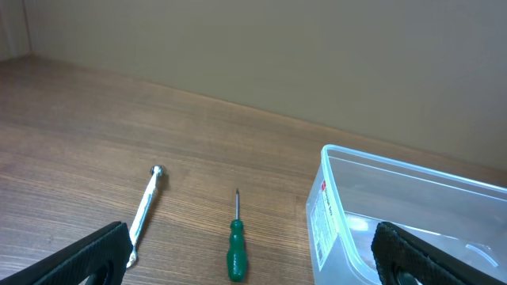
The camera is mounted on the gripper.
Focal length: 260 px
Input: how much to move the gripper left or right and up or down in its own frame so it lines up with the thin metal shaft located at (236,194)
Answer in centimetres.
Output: left: 2.5 cm, down: 14.8 cm
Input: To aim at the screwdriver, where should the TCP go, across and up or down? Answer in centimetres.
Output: left: 1.8 cm, down: 14.5 cm
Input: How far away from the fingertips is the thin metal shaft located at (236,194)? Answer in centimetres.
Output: 26.5 cm
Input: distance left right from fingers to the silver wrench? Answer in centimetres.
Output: left: 12.4 cm
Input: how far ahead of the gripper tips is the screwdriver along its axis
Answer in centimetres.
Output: 11.5 cm
